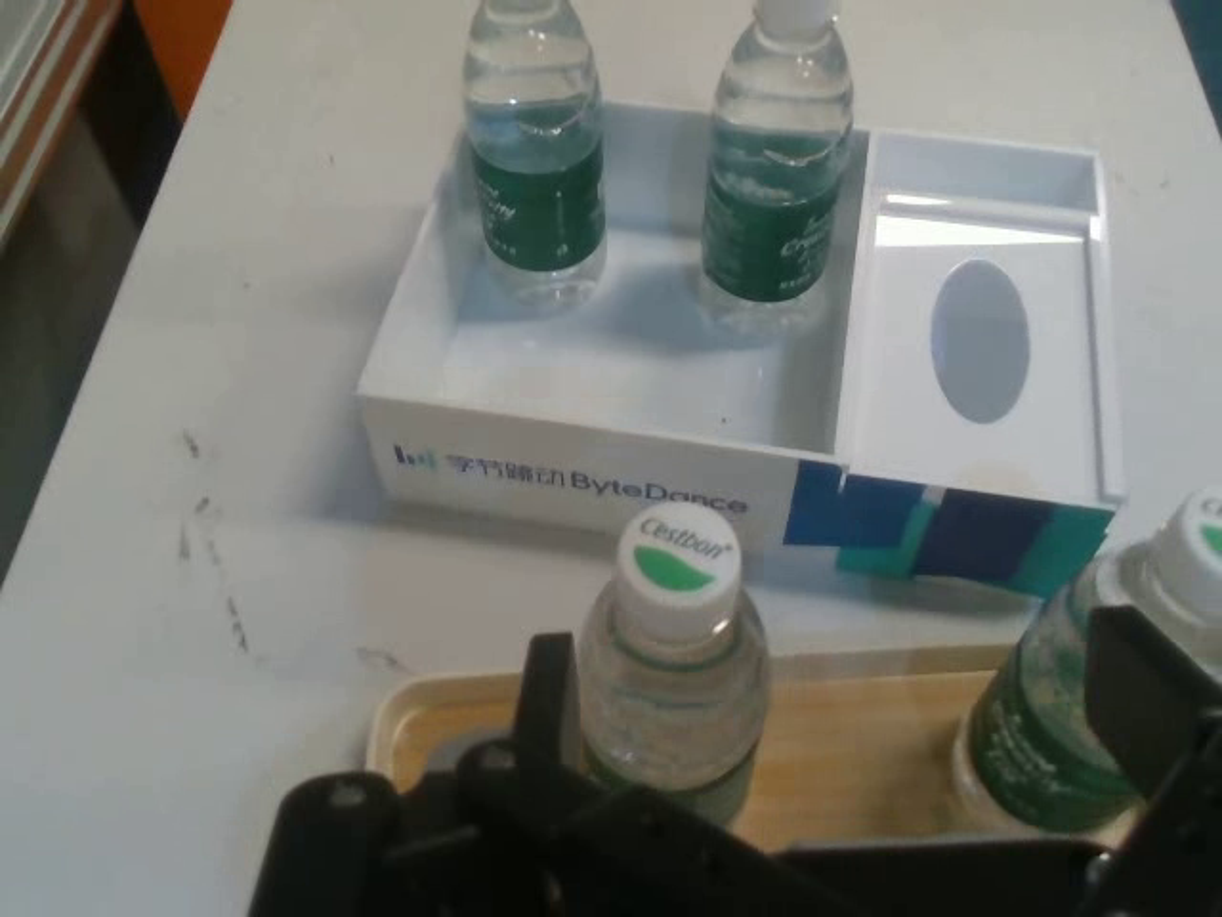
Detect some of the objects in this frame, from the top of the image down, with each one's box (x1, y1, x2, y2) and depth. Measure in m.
clear plastic water bottle: [464, 0, 605, 311], 0.482 m
clear plastic water bottle: [703, 0, 853, 336], 0.470 m
white tissue box organizer: [359, 105, 1123, 594], 0.463 m
clear plastic water bottle: [953, 487, 1222, 833], 0.377 m
clear plastic water bottle: [577, 502, 769, 823], 0.309 m
wooden tray: [367, 648, 1004, 850], 0.460 m

